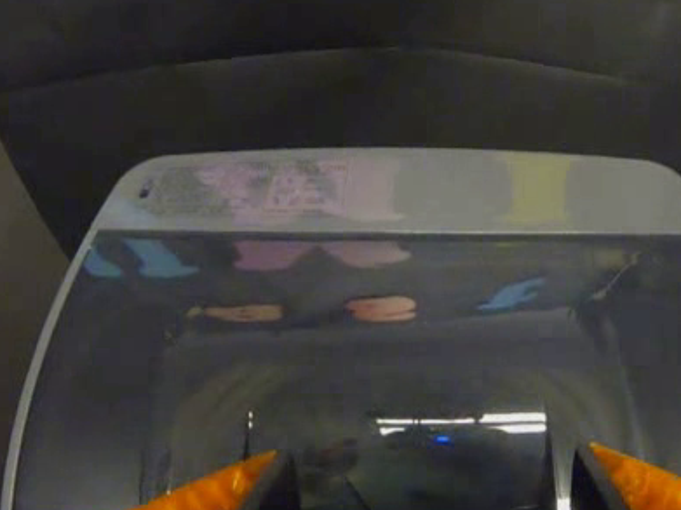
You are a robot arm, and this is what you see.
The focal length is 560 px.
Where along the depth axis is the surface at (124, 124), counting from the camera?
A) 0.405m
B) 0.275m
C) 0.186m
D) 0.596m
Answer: D) 0.596m
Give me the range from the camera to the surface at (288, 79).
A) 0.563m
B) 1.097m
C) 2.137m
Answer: A) 0.563m
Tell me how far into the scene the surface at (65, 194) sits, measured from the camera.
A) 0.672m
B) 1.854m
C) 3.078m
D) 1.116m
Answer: A) 0.672m
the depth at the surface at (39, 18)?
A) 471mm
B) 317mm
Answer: A) 471mm
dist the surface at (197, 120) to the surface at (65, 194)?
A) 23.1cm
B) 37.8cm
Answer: A) 23.1cm
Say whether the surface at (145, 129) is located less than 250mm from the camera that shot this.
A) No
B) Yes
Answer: A) No
